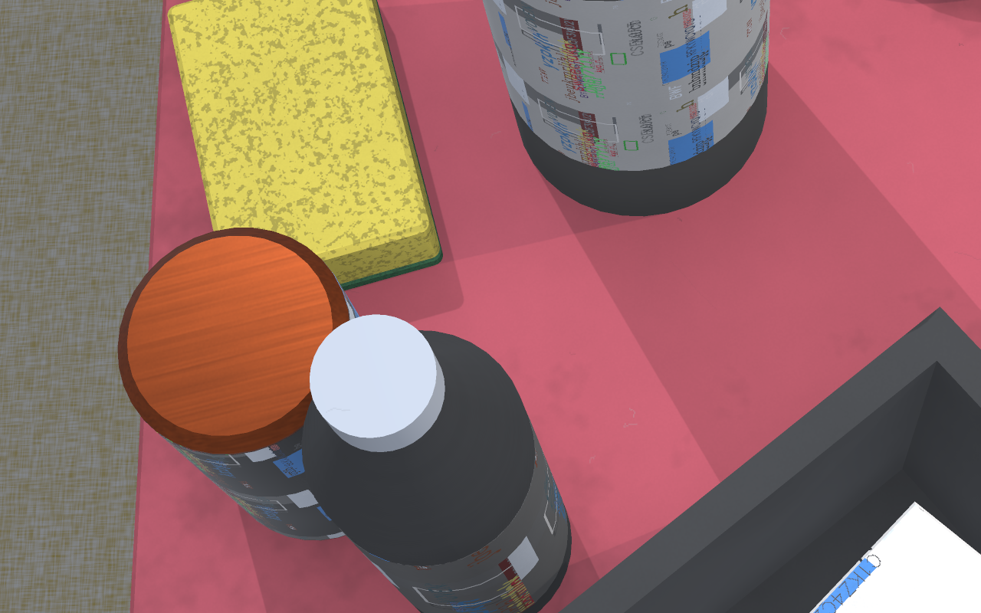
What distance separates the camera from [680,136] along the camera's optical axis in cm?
58.7

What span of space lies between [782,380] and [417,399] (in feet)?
0.711

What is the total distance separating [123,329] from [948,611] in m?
0.236

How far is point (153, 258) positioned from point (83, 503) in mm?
889

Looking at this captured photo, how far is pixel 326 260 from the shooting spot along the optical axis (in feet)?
2.033

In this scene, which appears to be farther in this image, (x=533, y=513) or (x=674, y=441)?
(x=674, y=441)

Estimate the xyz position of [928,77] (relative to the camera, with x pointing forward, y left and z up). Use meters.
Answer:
(0.647, -0.151, 0.079)

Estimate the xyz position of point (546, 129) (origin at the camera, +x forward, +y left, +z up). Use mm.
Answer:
(601, -18, 56)

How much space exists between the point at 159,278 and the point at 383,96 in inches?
5.41

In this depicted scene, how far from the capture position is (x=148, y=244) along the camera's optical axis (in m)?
1.576

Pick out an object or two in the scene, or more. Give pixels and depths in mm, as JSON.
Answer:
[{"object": "bottle", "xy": [434, 469], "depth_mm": 460}]

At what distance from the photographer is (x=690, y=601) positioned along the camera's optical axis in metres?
0.535

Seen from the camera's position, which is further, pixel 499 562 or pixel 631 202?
pixel 631 202

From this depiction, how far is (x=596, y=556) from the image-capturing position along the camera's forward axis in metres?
0.608

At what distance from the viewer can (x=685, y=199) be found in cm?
63.6

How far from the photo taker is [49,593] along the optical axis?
4.882ft

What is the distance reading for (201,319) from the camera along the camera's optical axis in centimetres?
52.0

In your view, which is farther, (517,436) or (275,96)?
(275,96)
